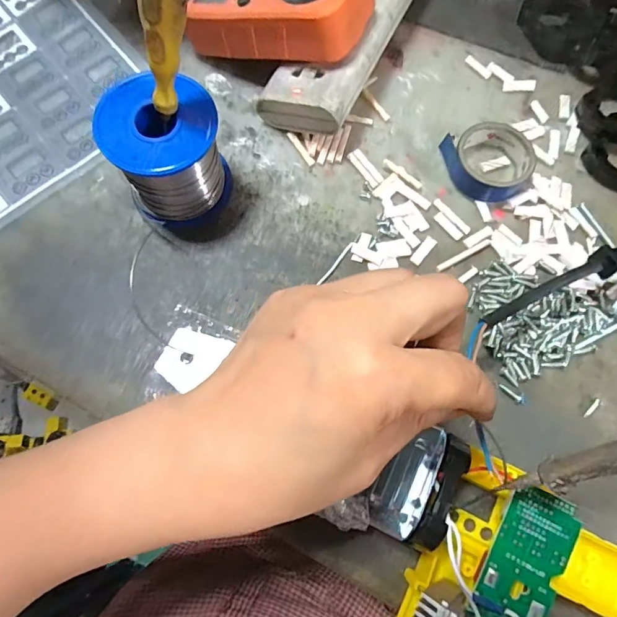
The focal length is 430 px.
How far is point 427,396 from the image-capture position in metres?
0.134

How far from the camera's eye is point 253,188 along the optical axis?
29.5cm

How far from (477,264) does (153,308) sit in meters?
0.211

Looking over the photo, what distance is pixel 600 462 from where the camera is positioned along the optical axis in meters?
0.170

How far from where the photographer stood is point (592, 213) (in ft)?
0.980

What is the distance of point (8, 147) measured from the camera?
11.68 inches

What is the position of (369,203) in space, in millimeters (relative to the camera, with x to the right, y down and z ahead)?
(42, -72, 294)

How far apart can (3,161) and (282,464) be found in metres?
0.296

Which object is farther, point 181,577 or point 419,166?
point 181,577

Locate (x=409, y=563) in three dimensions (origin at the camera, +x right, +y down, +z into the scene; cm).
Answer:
(5.5, 14.0, 23.5)

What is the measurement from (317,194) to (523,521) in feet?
0.741

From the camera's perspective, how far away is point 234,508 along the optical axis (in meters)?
0.137

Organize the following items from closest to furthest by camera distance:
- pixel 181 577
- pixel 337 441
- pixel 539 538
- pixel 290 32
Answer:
pixel 337 441 < pixel 539 538 < pixel 290 32 < pixel 181 577

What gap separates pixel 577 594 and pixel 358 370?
0.194 m

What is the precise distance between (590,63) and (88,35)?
0.377m

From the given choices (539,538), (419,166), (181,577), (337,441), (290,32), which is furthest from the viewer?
(181,577)

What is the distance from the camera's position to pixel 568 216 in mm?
294

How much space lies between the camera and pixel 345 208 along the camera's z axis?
0.293m

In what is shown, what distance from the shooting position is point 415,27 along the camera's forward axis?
0.335m

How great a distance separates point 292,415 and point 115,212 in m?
0.223

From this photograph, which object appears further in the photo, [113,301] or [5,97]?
[5,97]

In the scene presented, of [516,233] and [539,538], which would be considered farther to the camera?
[516,233]

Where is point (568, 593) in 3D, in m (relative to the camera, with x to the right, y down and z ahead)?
(0.130, 0.142, 0.213)
